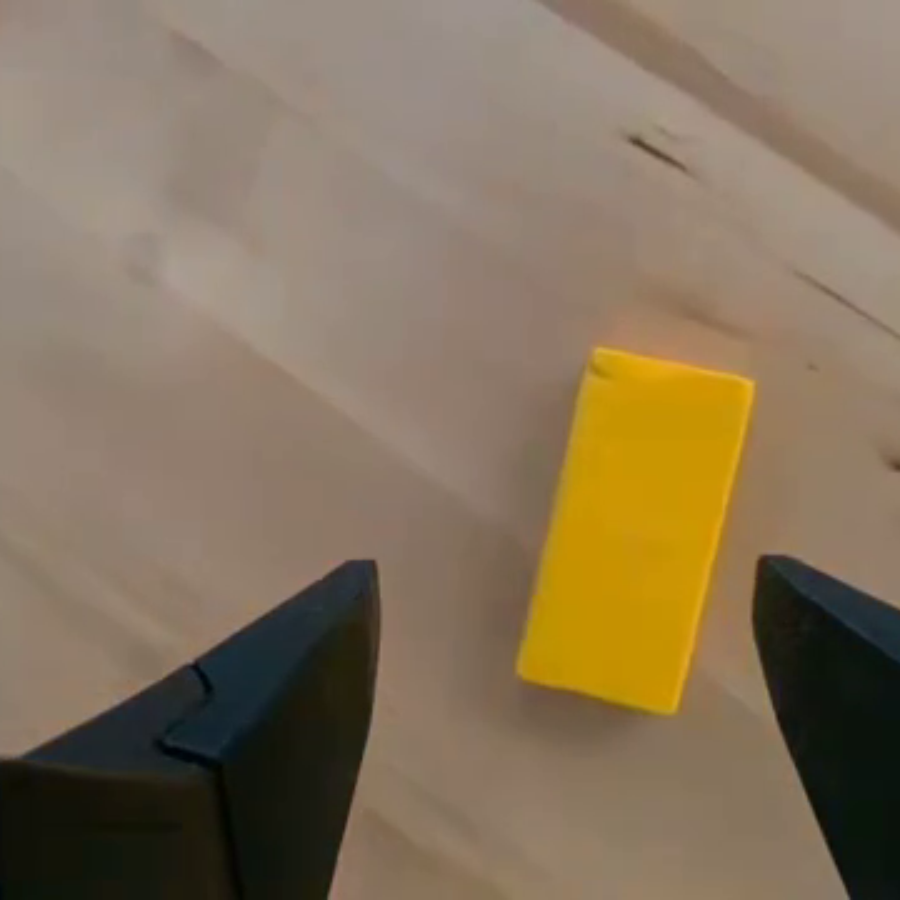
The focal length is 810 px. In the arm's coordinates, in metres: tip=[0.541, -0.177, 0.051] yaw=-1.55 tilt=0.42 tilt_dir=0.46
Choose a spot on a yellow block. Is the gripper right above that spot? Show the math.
Yellow block: pixel (663, 411)
Spot straight below the gripper: (595, 560)
Offset right in the image ~ 0.012 m
Offset up in the image ~ 0.026 m
Image right, in the arm's axes = (cos(yaw), sin(yaw)) = (cos(-1.55), sin(-1.55)) = (0.021, -1.000)
Image up, in the arm's axes = (-sin(yaw), cos(yaw)) = (1.000, 0.021)
Move = offset right * image right + offset up * image up = 0.012 * (0.021, -1.000) + 0.026 * (1.000, 0.021) = (0.026, -0.011) m
Target = tip + move = (0.541, -0.177) + (0.026, -0.011) = (0.567, -0.188) m
Distance to move = sqrt(0.026**2 + (-0.011)**2) = 0.028 m
Lined up (within 0.02 m)? 0.028 >= 0.02, so no
